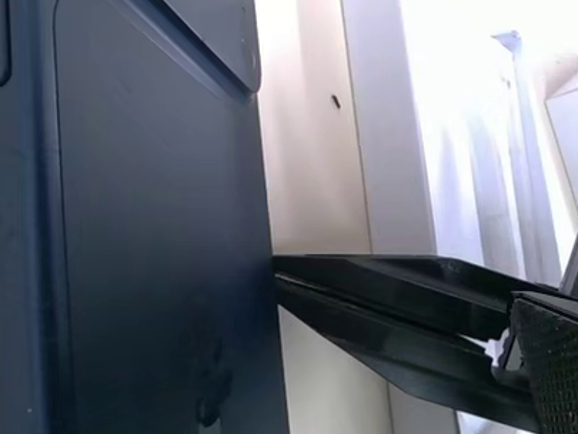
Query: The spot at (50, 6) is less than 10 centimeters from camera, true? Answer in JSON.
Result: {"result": true}
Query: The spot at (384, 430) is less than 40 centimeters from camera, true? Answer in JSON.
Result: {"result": true}
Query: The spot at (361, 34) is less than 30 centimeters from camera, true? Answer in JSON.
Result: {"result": true}
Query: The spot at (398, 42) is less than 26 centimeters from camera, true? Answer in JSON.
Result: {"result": true}
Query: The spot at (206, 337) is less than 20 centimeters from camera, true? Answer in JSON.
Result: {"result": true}
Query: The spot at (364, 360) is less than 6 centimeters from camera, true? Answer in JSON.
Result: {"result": false}
